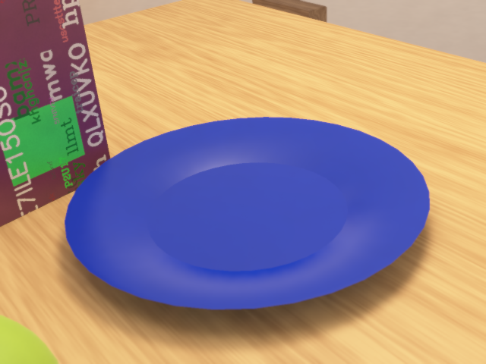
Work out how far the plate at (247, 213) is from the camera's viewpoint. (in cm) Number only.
35.6
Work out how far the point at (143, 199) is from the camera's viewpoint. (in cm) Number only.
37.3
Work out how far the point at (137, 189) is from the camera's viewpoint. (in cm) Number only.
37.8
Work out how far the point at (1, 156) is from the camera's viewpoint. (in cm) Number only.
35.7
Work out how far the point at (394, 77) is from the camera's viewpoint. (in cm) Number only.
52.4
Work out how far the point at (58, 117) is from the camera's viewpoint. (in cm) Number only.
37.7
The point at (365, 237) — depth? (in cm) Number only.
31.6
